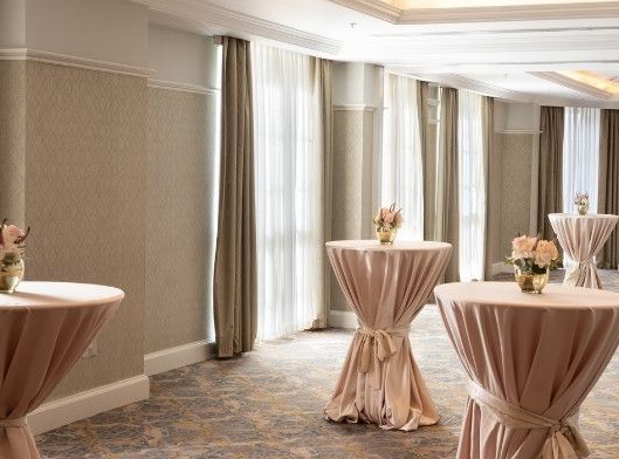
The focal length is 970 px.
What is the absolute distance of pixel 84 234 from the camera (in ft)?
20.2

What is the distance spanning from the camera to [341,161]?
9995 mm

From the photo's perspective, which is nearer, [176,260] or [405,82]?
[176,260]

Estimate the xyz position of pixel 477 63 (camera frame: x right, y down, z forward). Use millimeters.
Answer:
(1800, -1771, 10237)

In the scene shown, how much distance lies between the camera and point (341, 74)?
32.7ft

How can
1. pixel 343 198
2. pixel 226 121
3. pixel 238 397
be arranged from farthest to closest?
pixel 343 198, pixel 226 121, pixel 238 397

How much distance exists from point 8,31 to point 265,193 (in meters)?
3.58

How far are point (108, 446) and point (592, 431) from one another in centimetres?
295

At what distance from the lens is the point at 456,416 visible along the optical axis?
6366 millimetres

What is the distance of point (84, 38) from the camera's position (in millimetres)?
6114

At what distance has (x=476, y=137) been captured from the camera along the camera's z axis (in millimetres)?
14288

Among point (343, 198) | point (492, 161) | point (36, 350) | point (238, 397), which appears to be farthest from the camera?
point (492, 161)

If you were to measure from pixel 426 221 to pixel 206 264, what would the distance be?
4.51 m

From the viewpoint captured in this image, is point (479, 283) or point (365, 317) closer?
point (479, 283)

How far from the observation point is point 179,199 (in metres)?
7.95

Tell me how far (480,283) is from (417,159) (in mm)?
7479

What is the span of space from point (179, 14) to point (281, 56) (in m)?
2.18

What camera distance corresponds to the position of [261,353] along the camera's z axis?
335 inches

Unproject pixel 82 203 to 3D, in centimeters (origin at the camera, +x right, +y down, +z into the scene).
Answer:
(-141, -17, 616)

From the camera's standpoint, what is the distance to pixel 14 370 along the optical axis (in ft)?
11.6

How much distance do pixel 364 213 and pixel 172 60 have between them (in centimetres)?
293

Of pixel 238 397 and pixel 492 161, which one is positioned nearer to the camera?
pixel 238 397

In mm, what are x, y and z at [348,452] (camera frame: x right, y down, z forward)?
(221, 1264, 5529)
